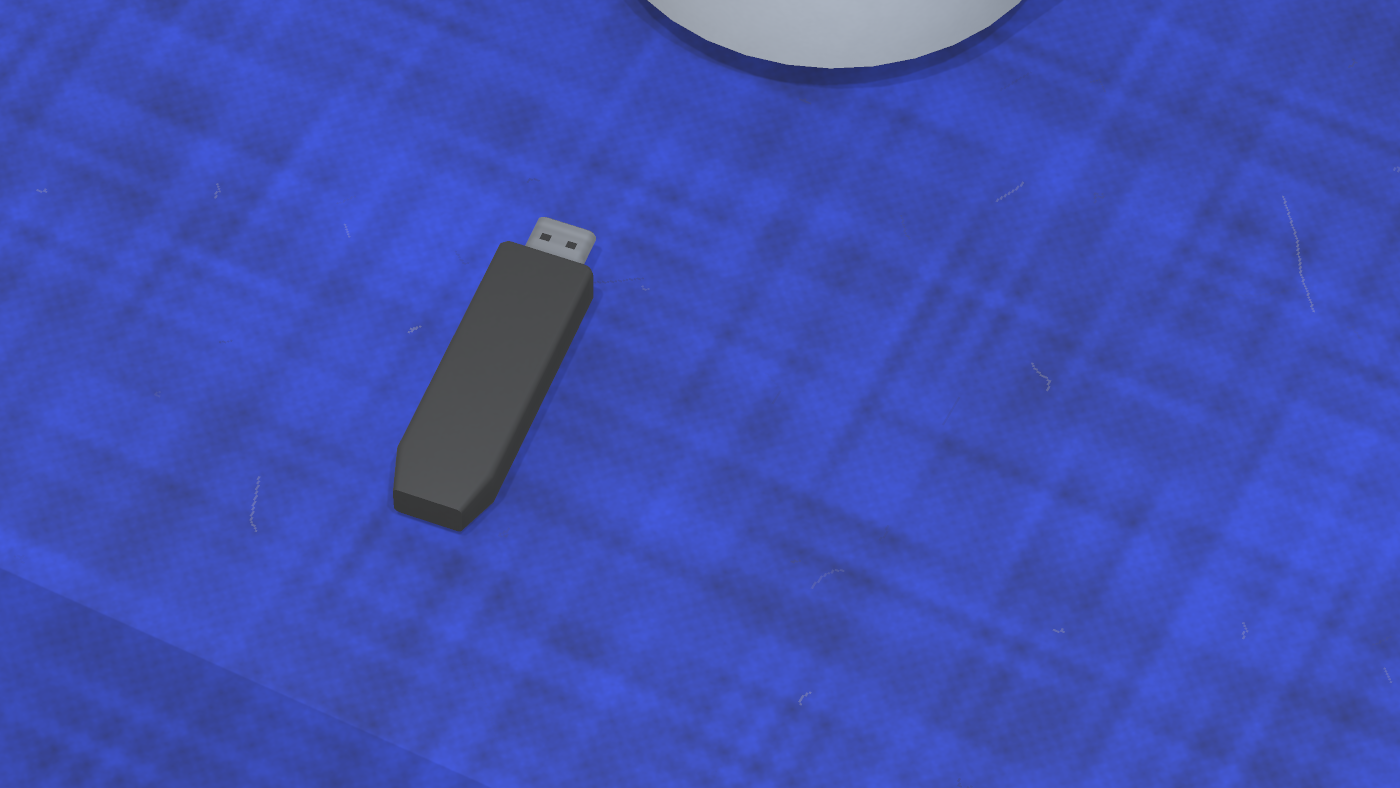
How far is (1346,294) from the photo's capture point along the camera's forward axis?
2.207 ft

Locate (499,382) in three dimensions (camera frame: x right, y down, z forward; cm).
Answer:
(-2.6, -0.1, 65.5)

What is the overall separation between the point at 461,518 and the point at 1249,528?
0.101 metres

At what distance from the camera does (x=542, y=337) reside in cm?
65.9

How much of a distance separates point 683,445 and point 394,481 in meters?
0.039

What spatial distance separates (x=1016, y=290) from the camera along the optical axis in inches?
26.48

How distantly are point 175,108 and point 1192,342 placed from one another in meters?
0.142

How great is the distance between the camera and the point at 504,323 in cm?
66.0

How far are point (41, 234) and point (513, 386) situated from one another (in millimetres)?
71

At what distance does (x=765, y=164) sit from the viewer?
2.245 ft

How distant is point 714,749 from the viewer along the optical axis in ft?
2.072

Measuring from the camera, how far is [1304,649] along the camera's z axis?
64.1 cm

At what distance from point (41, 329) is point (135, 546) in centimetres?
3.7

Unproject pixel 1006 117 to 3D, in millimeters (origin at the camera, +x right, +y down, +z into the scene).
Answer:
(42, -38, 689)

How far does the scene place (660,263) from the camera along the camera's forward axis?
675mm

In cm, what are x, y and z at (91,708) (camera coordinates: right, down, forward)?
(-7.6, 3.9, 63.4)

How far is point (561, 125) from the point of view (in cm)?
68.8

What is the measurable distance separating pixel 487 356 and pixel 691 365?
0.091 ft
